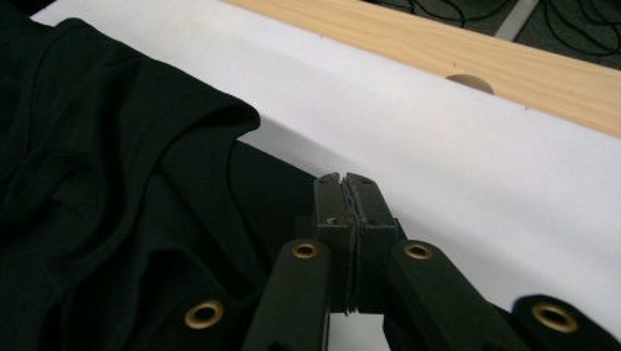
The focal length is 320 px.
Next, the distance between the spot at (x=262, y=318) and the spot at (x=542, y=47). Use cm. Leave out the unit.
149.5
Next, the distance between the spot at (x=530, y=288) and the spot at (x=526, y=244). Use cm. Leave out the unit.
2.6
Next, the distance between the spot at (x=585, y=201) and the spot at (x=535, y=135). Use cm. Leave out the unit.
5.5
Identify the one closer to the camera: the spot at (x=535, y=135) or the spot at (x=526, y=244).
spot at (x=526, y=244)
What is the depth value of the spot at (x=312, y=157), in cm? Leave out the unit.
24.9
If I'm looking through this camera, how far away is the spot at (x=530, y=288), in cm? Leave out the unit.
17.9
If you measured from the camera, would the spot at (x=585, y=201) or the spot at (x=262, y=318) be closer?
spot at (x=262, y=318)
